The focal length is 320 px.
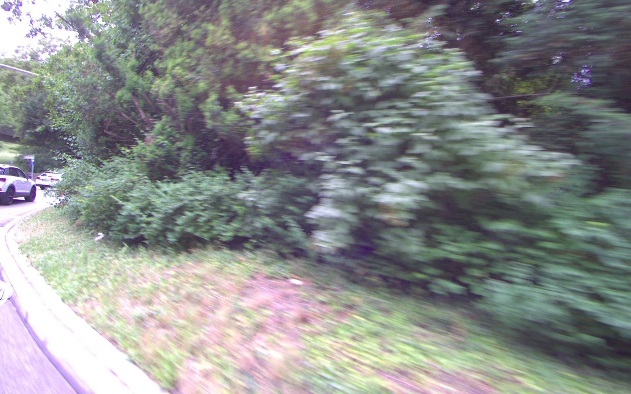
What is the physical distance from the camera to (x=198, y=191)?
4.31 m

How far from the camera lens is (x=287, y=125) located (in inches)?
134

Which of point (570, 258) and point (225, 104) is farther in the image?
point (225, 104)

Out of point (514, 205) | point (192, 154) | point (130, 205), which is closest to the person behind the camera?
point (514, 205)

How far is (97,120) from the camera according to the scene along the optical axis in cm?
589

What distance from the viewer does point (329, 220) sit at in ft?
8.21

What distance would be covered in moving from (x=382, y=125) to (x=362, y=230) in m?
1.20

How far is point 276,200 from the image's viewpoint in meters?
3.50

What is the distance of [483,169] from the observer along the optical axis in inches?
95.1

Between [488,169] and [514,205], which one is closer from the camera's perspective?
[488,169]

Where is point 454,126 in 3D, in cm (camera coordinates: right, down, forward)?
(102, -57, 241)

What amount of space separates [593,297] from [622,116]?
3.81ft

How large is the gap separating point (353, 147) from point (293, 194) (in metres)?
1.05

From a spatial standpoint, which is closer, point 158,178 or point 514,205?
point 514,205

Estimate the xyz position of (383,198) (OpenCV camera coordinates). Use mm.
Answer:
(498, -50, 2431)

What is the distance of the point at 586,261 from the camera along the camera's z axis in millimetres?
2210

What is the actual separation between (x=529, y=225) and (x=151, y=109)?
576 centimetres

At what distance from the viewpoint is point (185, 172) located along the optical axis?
5045 millimetres

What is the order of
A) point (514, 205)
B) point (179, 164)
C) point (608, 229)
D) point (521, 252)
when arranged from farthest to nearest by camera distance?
1. point (179, 164)
2. point (514, 205)
3. point (521, 252)
4. point (608, 229)

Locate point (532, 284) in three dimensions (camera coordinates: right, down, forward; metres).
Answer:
(1.67, 0.59, 2.51)

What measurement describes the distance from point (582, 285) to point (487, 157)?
101 cm

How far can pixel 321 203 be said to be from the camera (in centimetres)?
338

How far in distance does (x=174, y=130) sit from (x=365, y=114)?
3.77 meters
